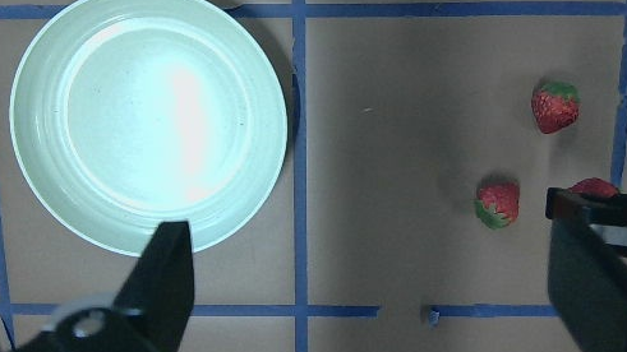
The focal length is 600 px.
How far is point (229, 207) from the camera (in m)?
0.44
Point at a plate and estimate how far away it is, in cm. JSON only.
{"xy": [147, 105], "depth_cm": 43.7}
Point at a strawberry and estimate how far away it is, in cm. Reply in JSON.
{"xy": [556, 101], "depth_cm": 40.8}
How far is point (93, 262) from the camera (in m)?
0.47
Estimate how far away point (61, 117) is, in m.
0.44
